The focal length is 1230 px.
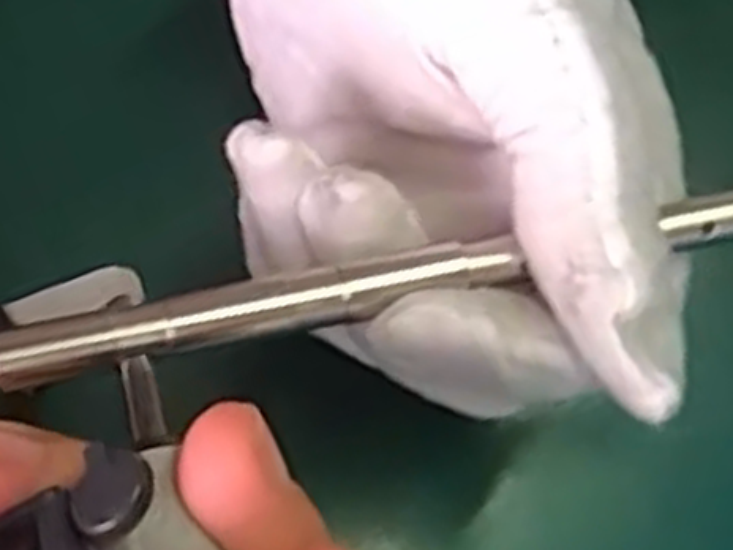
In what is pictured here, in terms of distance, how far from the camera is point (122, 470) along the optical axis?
0.162 meters

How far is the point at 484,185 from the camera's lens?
21.8 centimetres

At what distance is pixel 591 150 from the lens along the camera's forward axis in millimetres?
187

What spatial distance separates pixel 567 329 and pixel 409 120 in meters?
0.050

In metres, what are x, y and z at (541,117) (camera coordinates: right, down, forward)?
(0.025, -0.023, 0.189)

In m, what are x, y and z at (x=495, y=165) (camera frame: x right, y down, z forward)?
(0.021, -0.019, 0.215)

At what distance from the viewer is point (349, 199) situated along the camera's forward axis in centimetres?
20.0

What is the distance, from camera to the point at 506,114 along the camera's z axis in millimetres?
193

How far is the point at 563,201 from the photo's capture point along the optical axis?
18.7 centimetres

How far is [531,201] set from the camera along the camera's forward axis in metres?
0.192

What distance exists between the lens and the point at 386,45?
20.5 centimetres

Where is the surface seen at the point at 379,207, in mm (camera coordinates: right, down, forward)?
(2, -11, 200)

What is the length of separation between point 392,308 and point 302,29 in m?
0.062

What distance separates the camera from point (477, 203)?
21.9cm
